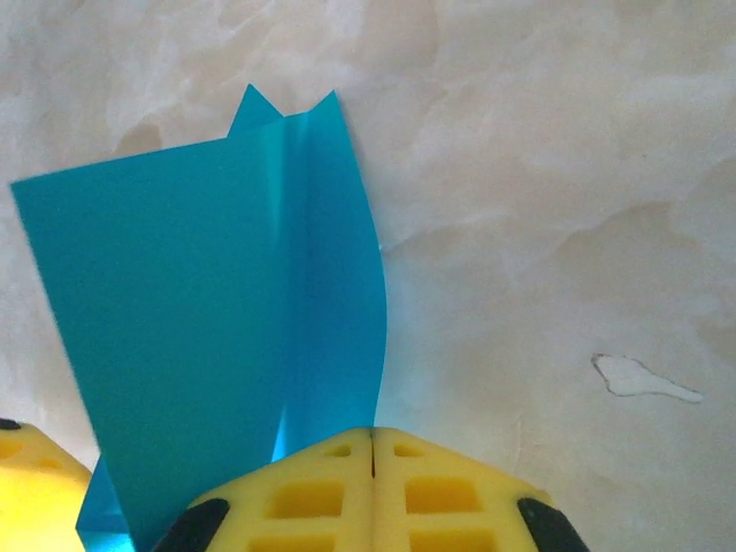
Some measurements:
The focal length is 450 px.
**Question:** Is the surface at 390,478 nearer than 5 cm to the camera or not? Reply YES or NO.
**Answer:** NO

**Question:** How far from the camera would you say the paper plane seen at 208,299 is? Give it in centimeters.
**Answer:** about 7.2 cm

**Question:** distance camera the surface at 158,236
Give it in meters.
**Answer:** about 0.062 m

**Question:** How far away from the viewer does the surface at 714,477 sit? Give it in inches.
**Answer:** about 2.9 in

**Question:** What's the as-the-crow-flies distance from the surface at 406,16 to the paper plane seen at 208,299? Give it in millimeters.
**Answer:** about 78 mm

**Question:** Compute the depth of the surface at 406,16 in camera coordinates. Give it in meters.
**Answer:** about 0.102 m

